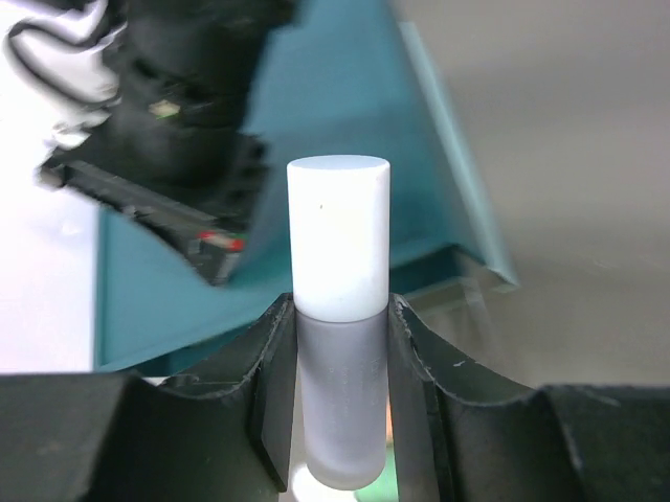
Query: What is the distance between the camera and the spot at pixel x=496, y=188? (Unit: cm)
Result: About 35.5 centimeters from the camera.
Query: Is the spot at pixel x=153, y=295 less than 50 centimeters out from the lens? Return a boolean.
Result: True
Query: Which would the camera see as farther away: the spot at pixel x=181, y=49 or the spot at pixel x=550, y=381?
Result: The spot at pixel x=550, y=381 sits farther back.
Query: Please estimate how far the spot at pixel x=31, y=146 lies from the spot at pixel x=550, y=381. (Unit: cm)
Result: Roughly 49.8 centimeters in a straight line.
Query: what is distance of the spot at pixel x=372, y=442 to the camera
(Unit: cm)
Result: It's roughly 14.0 centimeters from the lens.
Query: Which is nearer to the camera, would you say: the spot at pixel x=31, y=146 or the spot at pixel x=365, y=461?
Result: That would be the spot at pixel x=365, y=461.
